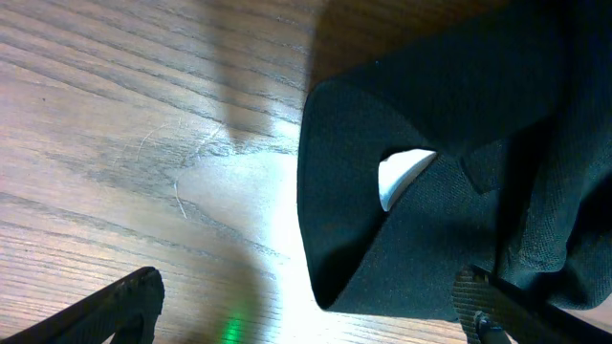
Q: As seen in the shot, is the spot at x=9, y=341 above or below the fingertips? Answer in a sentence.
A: The spot at x=9, y=341 appears below the fingertips in the shot.
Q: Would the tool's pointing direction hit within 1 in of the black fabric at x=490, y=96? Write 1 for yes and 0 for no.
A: 0
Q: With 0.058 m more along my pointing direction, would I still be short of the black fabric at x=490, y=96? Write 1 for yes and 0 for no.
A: 0
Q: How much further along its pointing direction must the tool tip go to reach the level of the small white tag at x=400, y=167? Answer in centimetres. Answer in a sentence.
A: Measured along the approach axis, the fingertips are short of the small white tag at x=400, y=167 by 5.8 cm.
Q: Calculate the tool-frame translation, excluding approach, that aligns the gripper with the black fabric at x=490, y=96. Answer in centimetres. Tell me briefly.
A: Shift 5.8 cm to the right and 5.1 cm up.
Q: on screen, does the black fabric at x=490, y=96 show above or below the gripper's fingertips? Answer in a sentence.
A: The black fabric at x=490, y=96 appears above the gripper's fingertips in the image.
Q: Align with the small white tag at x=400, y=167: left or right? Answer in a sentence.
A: To center on the small white tag at x=400, y=167, the arm must translate right.
